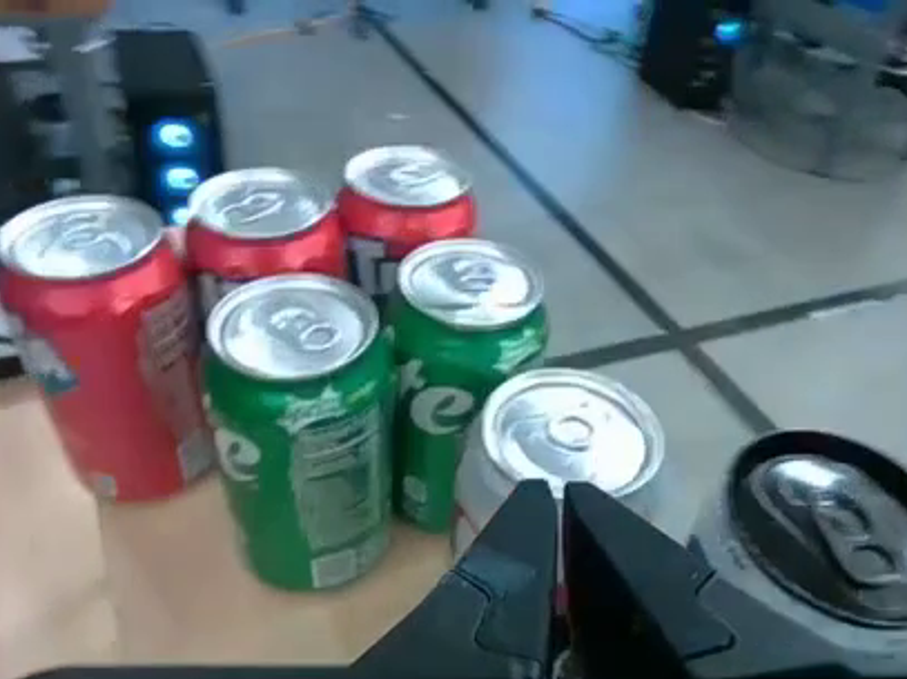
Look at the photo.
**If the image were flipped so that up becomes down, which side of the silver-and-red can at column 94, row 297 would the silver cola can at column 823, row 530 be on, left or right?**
Right

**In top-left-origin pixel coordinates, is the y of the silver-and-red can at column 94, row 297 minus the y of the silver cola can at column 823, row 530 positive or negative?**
Negative

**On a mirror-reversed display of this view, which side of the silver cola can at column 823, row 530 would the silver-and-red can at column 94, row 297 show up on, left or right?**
Right

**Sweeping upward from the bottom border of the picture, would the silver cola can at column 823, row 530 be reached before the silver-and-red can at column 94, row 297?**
Yes

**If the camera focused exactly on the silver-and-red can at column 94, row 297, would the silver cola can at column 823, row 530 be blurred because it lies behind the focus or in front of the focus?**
In front of the focus

